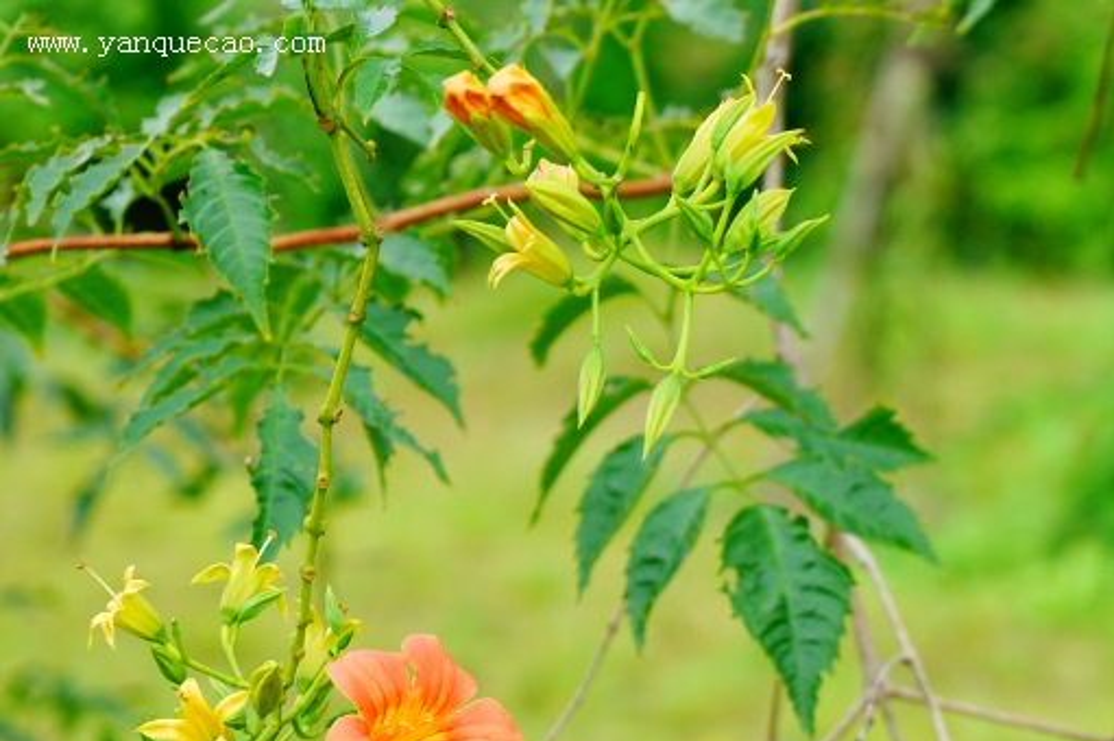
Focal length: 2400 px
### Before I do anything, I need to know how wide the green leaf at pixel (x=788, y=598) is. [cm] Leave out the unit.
4

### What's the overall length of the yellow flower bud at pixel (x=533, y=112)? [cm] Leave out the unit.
3

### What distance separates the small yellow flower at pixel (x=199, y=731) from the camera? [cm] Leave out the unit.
63

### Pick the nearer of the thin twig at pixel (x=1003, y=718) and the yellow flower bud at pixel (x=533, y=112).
yellow flower bud

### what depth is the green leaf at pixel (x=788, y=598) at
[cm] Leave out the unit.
81

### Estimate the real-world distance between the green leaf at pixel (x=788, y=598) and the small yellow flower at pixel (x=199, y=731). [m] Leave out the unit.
0.25

